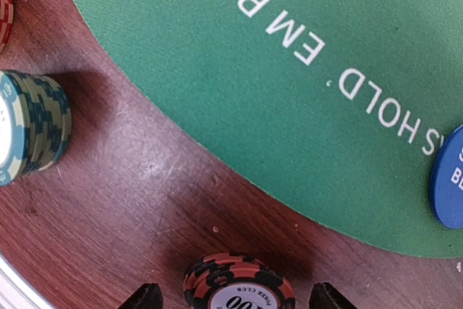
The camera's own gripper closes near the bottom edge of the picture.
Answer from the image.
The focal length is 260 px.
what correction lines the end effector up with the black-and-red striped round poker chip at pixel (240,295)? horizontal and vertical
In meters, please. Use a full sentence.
Lining the jaws up with the black-and-red striped round poker chip at pixel (240,295) requires a translation of 0.002 meters right and 0.006 meters up.
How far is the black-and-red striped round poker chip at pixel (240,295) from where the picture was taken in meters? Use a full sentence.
From where the picture was taken, the black-and-red striped round poker chip at pixel (240,295) is about 0.088 meters away.
